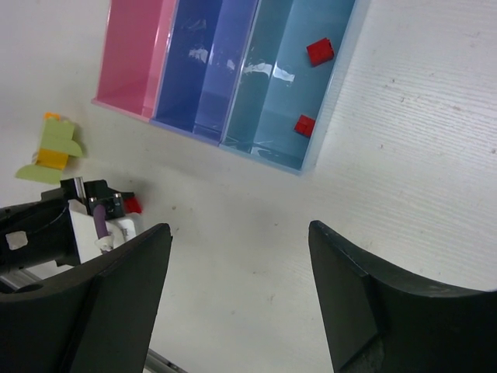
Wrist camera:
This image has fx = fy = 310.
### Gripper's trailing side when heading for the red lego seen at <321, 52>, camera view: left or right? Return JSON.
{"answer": "left"}

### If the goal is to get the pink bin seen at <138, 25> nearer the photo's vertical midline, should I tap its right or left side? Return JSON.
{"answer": "left"}

